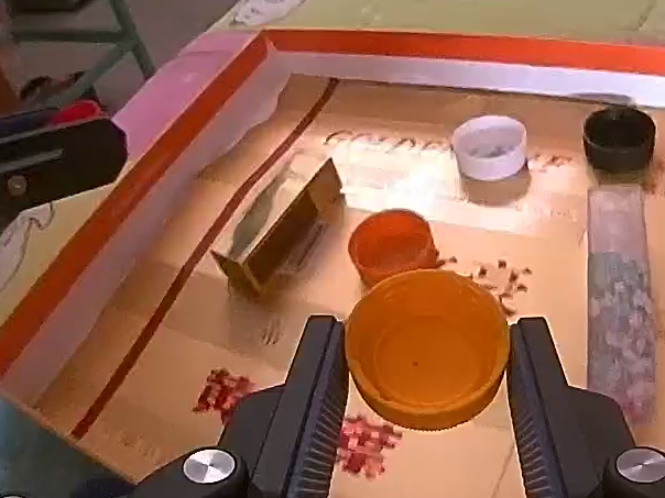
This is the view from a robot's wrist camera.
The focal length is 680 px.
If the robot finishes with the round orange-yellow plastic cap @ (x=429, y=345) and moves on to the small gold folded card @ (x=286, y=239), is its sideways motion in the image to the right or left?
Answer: left
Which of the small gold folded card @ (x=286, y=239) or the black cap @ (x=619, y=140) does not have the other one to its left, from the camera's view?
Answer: the small gold folded card
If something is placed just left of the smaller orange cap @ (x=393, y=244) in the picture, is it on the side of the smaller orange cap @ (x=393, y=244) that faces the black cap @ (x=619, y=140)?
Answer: no
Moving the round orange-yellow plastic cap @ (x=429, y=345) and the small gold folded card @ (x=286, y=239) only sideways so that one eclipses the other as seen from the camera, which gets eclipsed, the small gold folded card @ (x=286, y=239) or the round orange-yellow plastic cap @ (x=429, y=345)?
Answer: the small gold folded card
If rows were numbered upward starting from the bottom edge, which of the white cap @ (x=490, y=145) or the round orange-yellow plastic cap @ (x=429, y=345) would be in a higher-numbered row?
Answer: the white cap
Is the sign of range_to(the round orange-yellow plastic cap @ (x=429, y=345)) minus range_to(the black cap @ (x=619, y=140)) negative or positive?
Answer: negative
